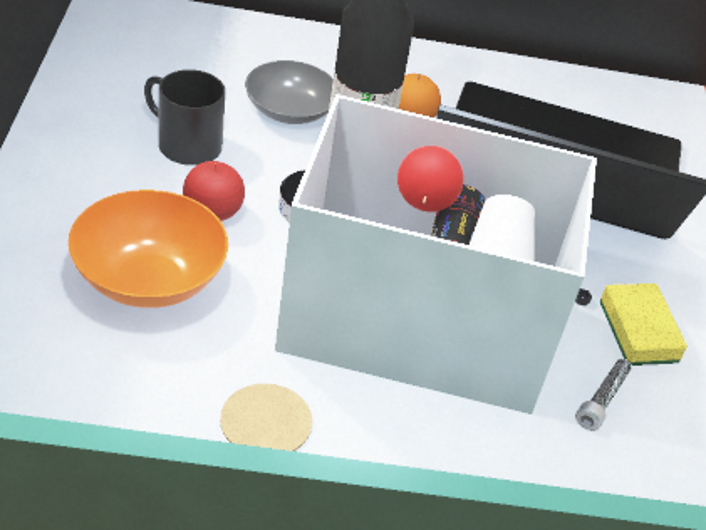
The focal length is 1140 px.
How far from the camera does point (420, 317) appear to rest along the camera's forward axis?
47.80 inches

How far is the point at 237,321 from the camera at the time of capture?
1.325 meters

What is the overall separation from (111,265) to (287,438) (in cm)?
31.7

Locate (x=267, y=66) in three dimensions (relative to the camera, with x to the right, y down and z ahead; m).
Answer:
(-0.120, -0.281, 1.638)

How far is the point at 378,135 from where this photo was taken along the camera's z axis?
4.301ft

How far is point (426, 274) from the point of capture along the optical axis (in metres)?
1.170

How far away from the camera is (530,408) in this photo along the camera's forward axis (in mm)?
1272

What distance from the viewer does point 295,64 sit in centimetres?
165.1

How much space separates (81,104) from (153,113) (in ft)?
0.351

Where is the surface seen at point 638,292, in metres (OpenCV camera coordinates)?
(0.353, 0.034, 1.402)

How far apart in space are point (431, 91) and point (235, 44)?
12.73 inches

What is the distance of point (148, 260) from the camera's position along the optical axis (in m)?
1.371

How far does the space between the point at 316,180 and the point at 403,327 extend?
0.189m

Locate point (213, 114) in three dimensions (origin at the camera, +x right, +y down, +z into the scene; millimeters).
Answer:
(-176, -190, 1471)

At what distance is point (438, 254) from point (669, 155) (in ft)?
2.113

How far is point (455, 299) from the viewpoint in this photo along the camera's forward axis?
46.66 inches

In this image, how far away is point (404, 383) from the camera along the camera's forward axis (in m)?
1.288
